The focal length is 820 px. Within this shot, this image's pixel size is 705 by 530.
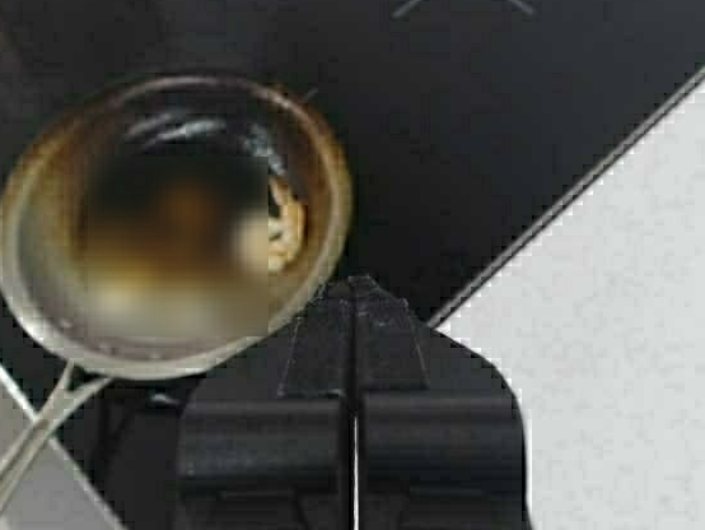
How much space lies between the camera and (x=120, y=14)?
563 millimetres

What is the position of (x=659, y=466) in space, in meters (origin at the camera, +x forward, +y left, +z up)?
(0.410, -0.156, -0.103)

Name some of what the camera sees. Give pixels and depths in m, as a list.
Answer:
- pan (172, 224): 0.496 m

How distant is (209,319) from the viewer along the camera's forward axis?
468mm

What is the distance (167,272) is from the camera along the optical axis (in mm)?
484

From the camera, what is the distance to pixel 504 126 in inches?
19.94

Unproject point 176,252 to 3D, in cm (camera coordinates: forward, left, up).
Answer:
(48.9, 10.4, 0.7)

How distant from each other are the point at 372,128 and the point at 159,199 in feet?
0.452

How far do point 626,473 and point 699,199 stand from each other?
0.174m

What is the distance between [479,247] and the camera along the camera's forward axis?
471 millimetres

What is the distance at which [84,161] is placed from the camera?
0.492 metres

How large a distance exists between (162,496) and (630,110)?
35.7 centimetres

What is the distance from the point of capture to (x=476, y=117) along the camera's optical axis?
0.511 metres

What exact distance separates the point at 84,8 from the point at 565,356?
0.397 m

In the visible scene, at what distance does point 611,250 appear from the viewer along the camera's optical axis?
0.468 meters
